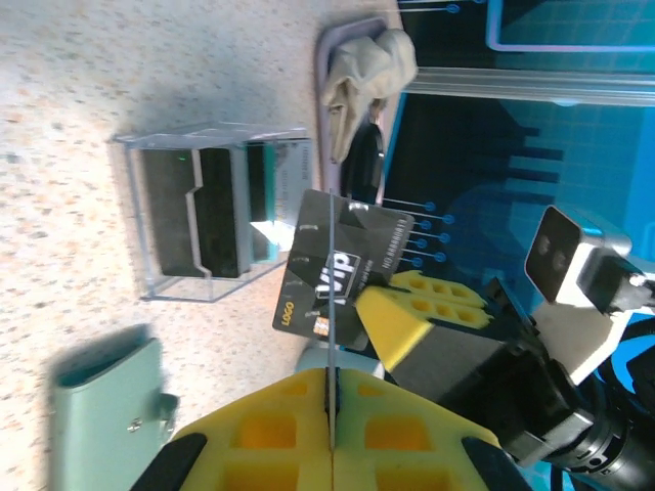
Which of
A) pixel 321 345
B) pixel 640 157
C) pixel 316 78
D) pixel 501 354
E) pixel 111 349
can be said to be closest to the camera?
pixel 501 354

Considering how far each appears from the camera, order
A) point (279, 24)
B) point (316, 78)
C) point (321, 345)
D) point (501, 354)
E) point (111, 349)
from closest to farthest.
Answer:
point (501, 354) → point (111, 349) → point (279, 24) → point (316, 78) → point (321, 345)

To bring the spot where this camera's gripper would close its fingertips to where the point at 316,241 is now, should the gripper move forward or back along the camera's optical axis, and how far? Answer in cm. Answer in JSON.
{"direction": "forward", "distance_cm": 10.7}

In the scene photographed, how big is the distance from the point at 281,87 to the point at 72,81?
0.678 feet

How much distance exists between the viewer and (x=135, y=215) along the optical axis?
0.808ft

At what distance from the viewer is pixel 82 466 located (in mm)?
225

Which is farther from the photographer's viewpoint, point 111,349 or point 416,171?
point 416,171

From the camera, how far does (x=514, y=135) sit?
2.428 ft

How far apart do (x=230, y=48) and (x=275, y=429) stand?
0.973 feet

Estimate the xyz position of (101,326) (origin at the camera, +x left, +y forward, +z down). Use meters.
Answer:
(0.137, 0.240, 0.050)

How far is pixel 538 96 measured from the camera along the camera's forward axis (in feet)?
2.38

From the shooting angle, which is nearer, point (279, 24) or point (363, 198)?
point (279, 24)

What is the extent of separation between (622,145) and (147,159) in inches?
29.98

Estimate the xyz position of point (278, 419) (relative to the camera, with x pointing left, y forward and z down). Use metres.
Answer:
(0.008, 0.069, 0.030)

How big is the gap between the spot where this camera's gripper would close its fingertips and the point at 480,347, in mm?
117

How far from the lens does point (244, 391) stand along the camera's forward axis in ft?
1.37

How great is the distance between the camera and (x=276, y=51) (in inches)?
13.87

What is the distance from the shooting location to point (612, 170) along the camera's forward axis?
673 mm

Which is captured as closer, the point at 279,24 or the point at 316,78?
the point at 279,24

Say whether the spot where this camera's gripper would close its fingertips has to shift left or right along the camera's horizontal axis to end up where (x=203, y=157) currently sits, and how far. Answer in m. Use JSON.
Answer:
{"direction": "left", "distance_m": 0.073}

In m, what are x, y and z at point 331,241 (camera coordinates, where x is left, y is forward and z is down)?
(-0.002, 0.183, -0.001)

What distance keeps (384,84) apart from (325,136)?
0.15m

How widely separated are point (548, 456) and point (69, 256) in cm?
27.6

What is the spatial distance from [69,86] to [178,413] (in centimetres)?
25.2

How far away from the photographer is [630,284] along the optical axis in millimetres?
168

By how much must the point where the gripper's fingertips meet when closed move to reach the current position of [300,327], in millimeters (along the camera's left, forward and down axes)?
(16, 123, 11)

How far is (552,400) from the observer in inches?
6.99
